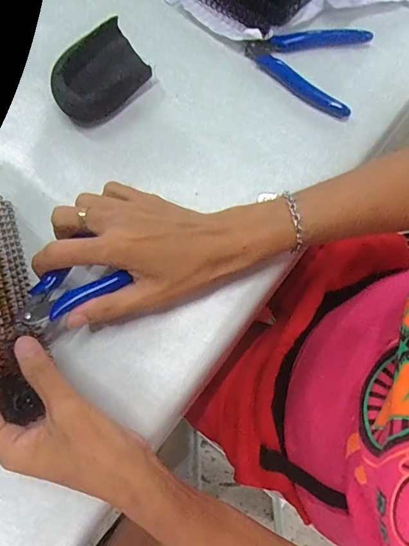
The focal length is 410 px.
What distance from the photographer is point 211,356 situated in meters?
0.326

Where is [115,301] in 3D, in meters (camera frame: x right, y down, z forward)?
(-0.063, 0.020, 0.289)

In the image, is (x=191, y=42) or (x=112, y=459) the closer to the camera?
(x=112, y=459)

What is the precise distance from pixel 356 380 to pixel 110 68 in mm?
344

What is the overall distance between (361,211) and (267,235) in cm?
6.9

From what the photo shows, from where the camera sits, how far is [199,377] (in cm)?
32.4

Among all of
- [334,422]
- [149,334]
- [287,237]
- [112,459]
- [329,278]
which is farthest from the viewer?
[329,278]

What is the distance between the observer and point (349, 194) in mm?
295

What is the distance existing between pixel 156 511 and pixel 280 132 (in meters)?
0.304

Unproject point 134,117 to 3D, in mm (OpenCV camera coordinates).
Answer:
(-62, -138, 362)

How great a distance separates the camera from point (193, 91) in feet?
1.209

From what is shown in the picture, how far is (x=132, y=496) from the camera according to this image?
0.248 metres

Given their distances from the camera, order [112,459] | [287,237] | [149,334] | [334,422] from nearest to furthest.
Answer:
[112,459] → [287,237] → [149,334] → [334,422]

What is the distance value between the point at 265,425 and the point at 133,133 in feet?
1.088

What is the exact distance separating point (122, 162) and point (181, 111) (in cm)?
7.1

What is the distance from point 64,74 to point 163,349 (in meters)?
0.243

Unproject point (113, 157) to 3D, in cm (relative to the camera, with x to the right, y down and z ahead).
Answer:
(-7.9, -10.0, 35.5)

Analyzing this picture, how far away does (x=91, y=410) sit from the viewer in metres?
0.260

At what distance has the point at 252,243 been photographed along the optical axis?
0.970ft

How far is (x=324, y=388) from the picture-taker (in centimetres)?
38.2

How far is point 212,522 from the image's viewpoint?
0.863ft

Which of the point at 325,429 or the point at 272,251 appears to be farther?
the point at 325,429

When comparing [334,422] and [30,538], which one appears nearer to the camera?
[30,538]
